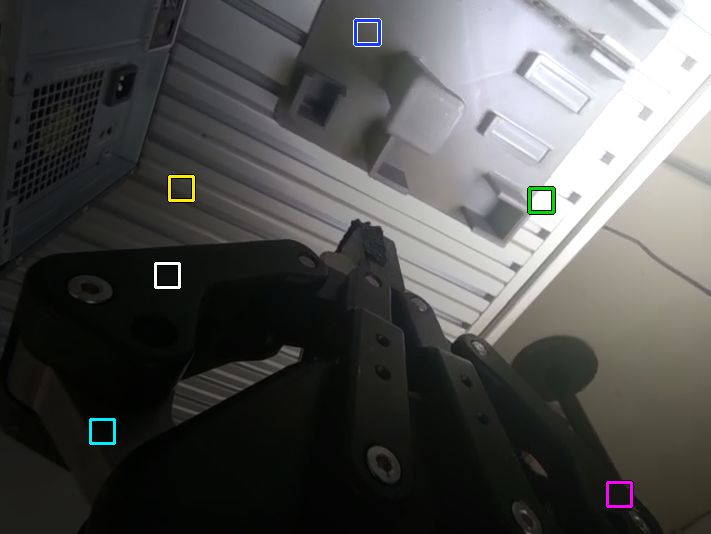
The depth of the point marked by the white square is 80 millimeters.
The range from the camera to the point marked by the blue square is 302 millimeters.
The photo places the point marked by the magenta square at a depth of 82 millimeters.
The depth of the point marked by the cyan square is 62 millimeters.
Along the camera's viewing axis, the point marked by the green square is 375 millimeters out.
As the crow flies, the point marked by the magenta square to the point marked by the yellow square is 361 millimeters.
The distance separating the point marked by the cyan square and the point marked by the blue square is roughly 306 millimeters.
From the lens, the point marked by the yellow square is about 367 millimeters away.
